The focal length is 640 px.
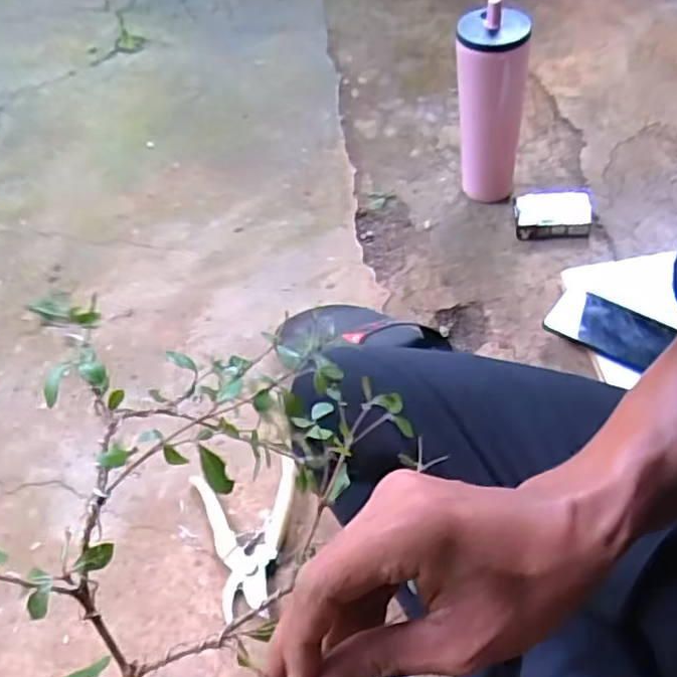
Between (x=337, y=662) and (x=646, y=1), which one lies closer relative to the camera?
(x=337, y=662)

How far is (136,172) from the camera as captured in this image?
1035mm

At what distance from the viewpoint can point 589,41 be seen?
1.147 metres

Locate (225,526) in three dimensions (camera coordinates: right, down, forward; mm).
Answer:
(-105, 179, 610)

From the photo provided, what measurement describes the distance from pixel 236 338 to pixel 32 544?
11.86 inches

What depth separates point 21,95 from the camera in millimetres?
1231

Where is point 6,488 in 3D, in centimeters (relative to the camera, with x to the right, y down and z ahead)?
(-34.1, 15.8, 69.4)

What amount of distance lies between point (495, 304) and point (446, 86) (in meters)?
0.497

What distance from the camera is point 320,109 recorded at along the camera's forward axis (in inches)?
42.56

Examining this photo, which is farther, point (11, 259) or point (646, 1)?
point (646, 1)

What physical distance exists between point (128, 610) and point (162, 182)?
62.6cm

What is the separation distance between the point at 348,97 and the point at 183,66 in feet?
1.022

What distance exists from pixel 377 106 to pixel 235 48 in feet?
1.078

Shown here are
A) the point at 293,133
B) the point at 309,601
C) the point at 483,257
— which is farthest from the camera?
the point at 293,133

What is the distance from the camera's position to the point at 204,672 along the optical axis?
1.761 feet

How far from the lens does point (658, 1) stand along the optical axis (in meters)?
1.247

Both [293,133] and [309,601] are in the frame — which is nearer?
[309,601]

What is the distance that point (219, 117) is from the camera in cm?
109.7

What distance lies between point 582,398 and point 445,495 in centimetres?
30.0

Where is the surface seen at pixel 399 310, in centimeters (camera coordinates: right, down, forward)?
(7.5, -3.2, 77.5)

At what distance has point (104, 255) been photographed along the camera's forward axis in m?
0.915

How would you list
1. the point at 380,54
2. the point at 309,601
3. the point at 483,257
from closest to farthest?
the point at 309,601
the point at 483,257
the point at 380,54

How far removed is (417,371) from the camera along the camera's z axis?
19.62 inches
